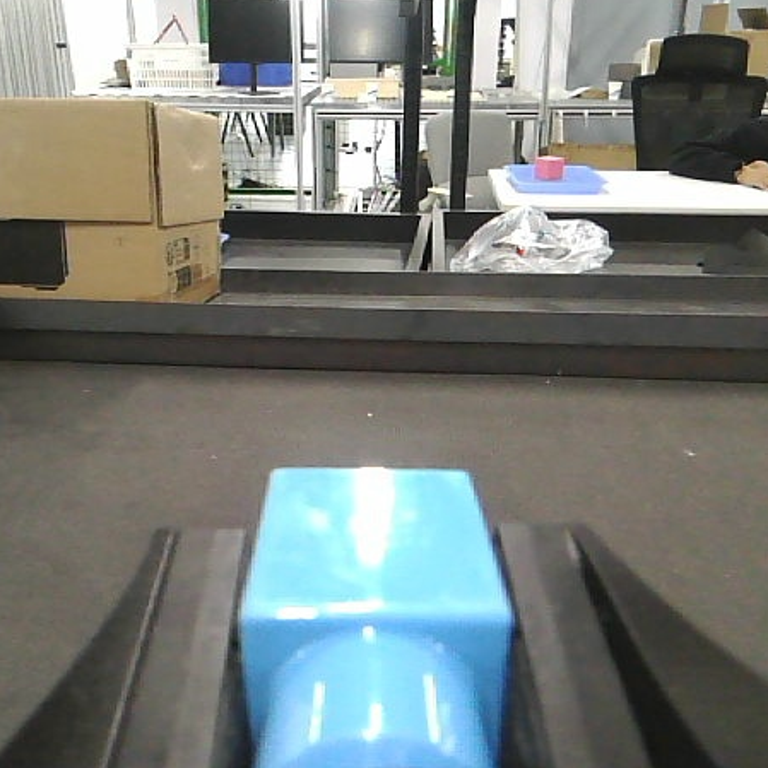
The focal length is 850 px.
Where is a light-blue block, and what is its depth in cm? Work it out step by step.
Position in the image: (373, 567)
Endpoints: (240, 632), (512, 632)
Size in the image = 512 - 240 = 272 px
Physical size ≈ 2.8 cm
Distance from the camera = focal length · physical size / size in the image = 850 · 2.8 / 272 = 8.8 cm
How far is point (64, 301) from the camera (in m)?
0.954
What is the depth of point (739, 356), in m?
0.916
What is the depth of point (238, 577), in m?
0.095
